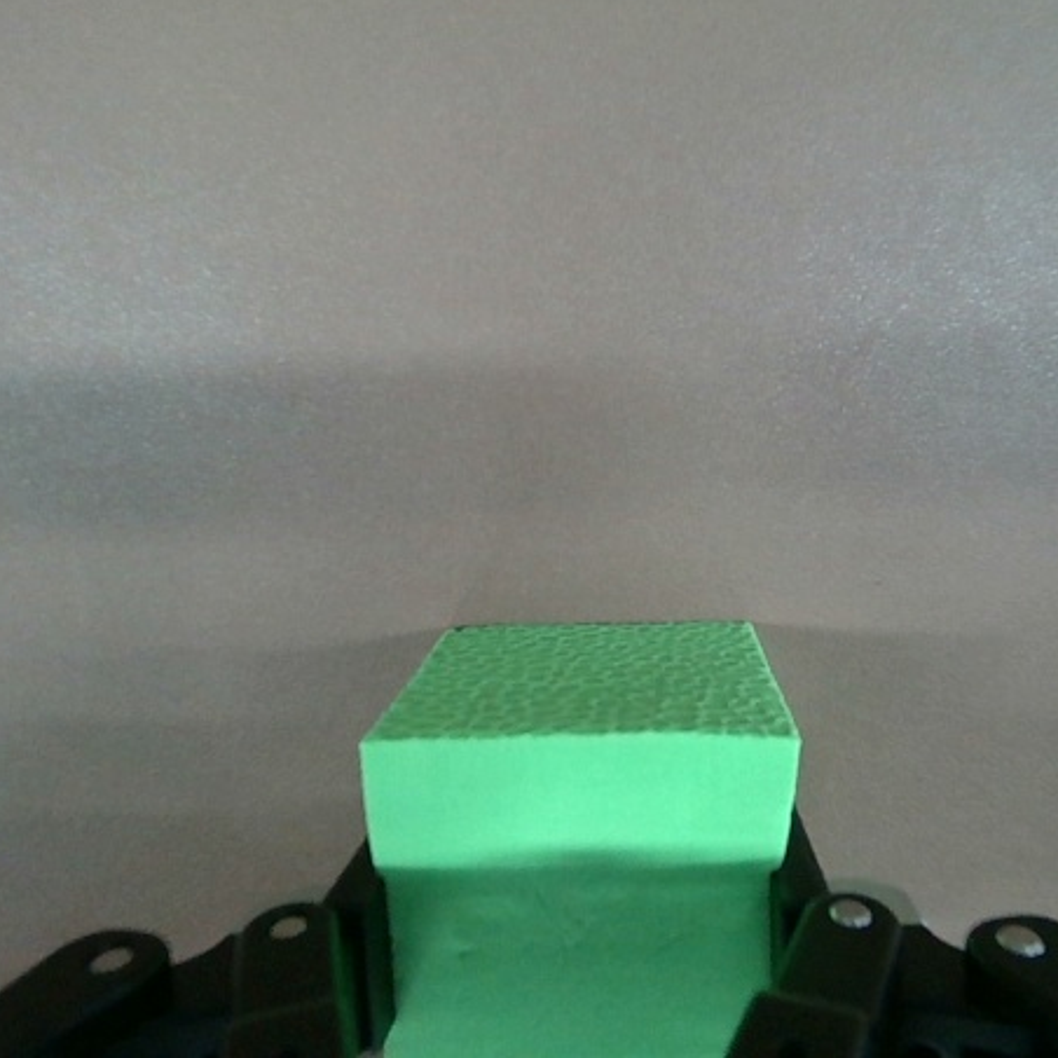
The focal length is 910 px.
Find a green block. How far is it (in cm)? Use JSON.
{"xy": [581, 787], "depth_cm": 12.3}
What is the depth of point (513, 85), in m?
0.17
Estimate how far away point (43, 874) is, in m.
0.19
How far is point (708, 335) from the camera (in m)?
0.17
